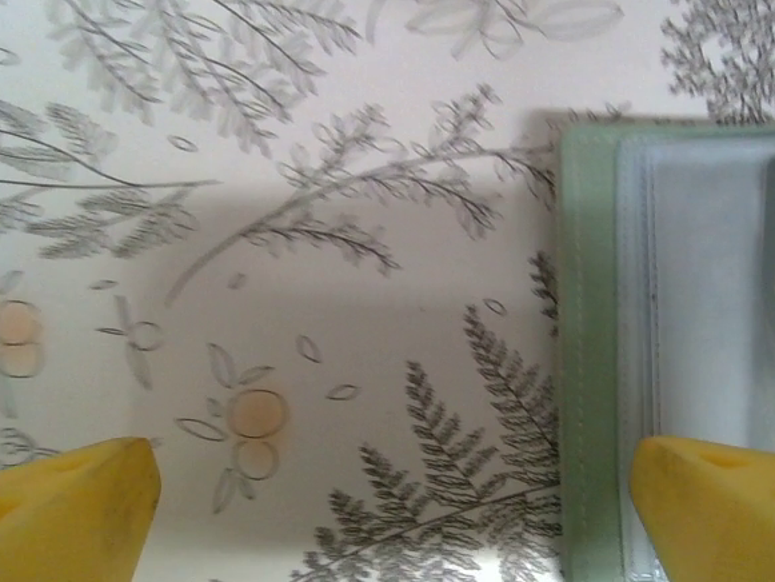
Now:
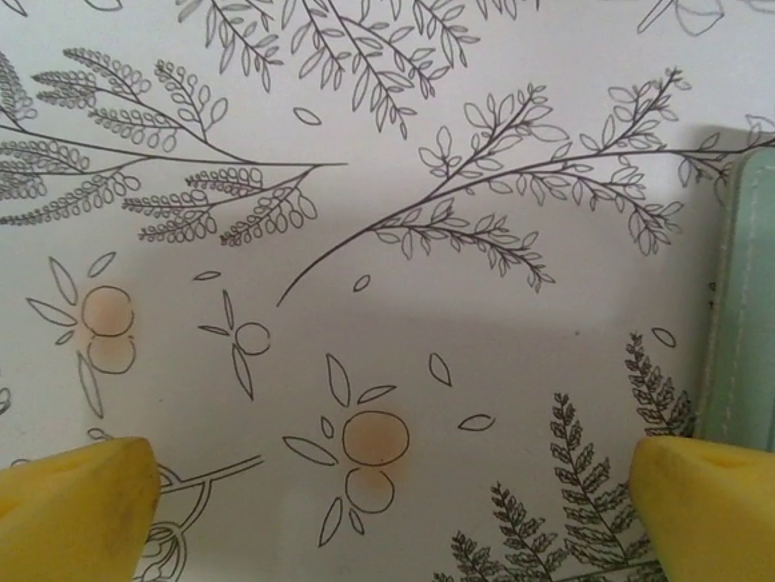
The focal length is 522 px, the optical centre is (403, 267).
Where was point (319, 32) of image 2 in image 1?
[188, 73]
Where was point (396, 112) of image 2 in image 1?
[258, 135]
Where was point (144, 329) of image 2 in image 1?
[49, 335]
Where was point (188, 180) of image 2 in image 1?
[83, 204]
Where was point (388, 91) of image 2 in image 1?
[250, 118]
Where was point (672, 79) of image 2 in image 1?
[484, 93]
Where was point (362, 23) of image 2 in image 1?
[225, 63]
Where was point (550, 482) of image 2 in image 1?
[409, 438]
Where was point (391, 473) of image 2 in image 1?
[273, 443]
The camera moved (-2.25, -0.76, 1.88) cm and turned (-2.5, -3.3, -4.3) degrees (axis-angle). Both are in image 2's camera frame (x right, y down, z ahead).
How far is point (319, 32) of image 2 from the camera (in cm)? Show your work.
Same point in image 1: (188, 73)
Lens distortion: small
With the camera's turn undone = (188, 73) rotated by (2.5, 3.3, 4.3) degrees = (235, 37)
Disparity in x = 235 - 319 = -84 px
Pixels from centre = 235 - 403 = -168 px
Depth = (focal length * move right - pixels from centre * move ahead) / disparity = (522 * (-2.25) - (-168) * 1.88) / (-84) = (-1174.5 - (-315.84)) / (-84) = -858.66 / (-84) = 10.2 cm
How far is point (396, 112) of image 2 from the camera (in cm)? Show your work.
Same point in image 1: (258, 135)
Lens distortion: small
With the camera's turn undone = (258, 135) rotated by (2.5, 3.3, 4.3) degrees = (299, 103)
Disparity in x = 299 - 396 = -97 px
Pixels from centre = 299 - 403 = -104 px
Depth = (focal length * move right - pixels from centre * move ahead) / disparity = (522 * (-2.25) - (-104) * 1.88) / (-97) = (-1174.5 - (-195.52)) / (-97) = -978.98 / (-97) = 10.1 cm
